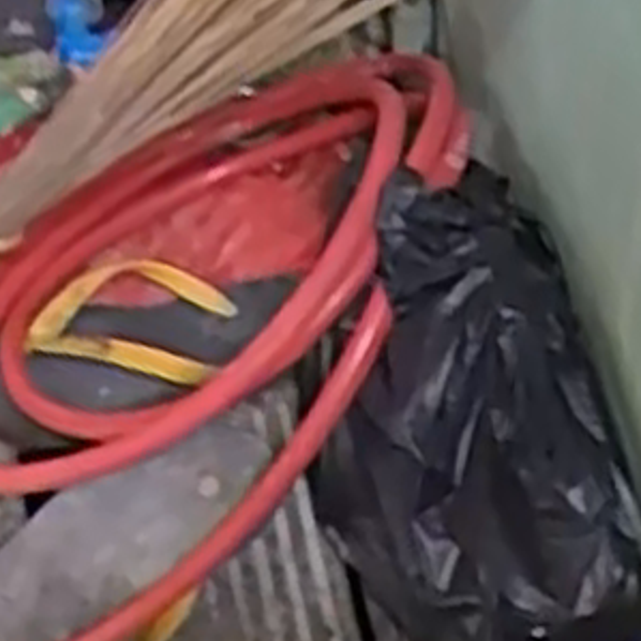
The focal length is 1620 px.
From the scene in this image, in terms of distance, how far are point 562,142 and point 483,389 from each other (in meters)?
0.14

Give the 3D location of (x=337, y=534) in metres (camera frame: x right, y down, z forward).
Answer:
(0.010, 0.125, 0.947)

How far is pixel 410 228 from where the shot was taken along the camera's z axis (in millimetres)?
882

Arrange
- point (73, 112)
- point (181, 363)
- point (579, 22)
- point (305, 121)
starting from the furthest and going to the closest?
point (305, 121) → point (181, 363) → point (73, 112) → point (579, 22)

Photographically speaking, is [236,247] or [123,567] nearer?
[123,567]

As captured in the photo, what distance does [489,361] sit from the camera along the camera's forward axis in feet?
2.78

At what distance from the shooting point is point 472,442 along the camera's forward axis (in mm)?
832

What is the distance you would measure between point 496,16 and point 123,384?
0.32 metres

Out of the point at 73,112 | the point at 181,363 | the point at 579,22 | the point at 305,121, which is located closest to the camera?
the point at 579,22

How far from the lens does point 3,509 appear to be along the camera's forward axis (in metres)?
1.01

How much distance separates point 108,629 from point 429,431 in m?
0.21

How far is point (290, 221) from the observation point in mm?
1083

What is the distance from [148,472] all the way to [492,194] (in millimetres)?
252

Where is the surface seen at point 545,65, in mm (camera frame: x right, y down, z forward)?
(116, -132, 831)

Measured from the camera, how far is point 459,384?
0.84 meters

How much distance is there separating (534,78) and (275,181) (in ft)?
0.97

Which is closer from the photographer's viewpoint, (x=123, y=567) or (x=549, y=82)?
(x=549, y=82)

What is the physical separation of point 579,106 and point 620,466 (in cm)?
18.5

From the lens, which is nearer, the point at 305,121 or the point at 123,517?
the point at 123,517

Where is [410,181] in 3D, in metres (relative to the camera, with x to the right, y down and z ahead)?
(0.049, -0.075, 0.878)

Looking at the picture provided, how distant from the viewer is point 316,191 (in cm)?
110.2

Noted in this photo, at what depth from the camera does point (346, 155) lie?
1133 mm

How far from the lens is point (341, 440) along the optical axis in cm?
91.6
